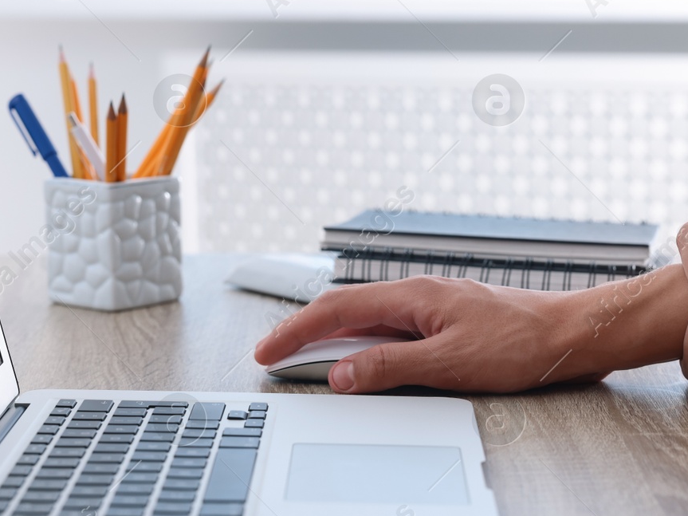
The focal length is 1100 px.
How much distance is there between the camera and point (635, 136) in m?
1.98

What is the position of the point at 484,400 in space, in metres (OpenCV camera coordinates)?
(0.10, 0.10, 0.75)

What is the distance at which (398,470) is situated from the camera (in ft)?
1.91

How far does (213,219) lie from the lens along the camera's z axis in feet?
7.27

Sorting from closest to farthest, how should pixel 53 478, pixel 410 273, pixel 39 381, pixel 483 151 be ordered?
pixel 53 478 → pixel 39 381 → pixel 410 273 → pixel 483 151

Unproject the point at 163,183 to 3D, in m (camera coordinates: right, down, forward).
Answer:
(-0.17, -0.07, 1.01)

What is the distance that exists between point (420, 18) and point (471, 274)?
119cm

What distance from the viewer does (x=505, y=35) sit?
208 cm

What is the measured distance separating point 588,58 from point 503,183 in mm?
273

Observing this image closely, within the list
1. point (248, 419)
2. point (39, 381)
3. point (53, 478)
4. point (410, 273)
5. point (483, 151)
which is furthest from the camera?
point (483, 151)

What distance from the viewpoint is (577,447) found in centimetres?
65

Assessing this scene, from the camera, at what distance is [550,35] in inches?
80.6

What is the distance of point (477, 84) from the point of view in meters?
2.04

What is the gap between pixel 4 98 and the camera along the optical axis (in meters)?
2.37

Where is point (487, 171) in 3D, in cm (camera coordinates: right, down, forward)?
(27, -16, 206)

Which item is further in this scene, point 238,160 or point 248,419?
point 238,160

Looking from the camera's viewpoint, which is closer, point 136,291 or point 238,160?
point 136,291

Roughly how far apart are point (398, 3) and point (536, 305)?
133 centimetres

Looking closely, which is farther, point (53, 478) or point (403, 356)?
point (403, 356)

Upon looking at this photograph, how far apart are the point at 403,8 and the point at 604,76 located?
0.39 meters

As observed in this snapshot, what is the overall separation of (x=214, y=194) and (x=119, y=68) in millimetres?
362

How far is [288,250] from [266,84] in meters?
0.33

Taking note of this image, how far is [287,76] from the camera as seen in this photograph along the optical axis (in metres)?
2.11
